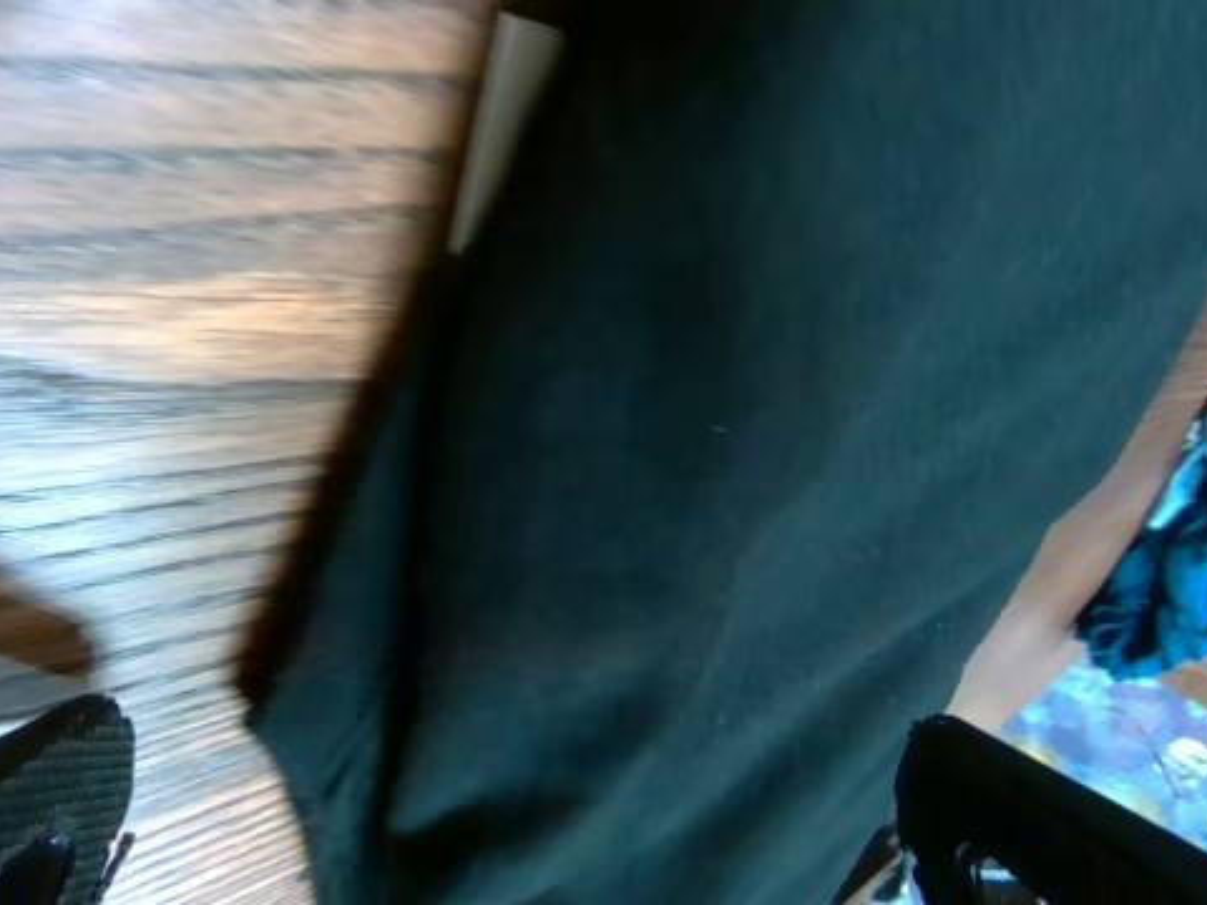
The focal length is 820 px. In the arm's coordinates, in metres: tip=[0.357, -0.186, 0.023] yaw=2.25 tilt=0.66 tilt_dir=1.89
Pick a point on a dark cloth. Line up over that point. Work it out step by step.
Dark cloth: pixel (873, 217)
Spot straight below the gripper: (395, 595)
Offset right in the picture ≈ 0.054 m
Offset up in the picture ≈ 0.049 m
Picture right, in the arm's axes = (cos(yaw), sin(yaw)) = (cos(2.25), sin(2.25)) = (-0.628, 0.778)
Picture up, in the arm's axes = (-sin(yaw), cos(yaw)) = (-0.778, -0.628)
Move = offset right · picture right + offset up · picture up = 0.054 · (-0.628, 0.778) + 0.049 · (-0.778, -0.628) = (-0.072, 0.011) m
Goal = tip + move = (0.357, -0.186) + (-0.072, 0.011) = (0.285, -0.175) m
Length of the move = √((-0.072)² + 0.011²) = 0.073 m
Lined up before moving (within 0.02 m)? 0.073 ≥ 0.02, so no
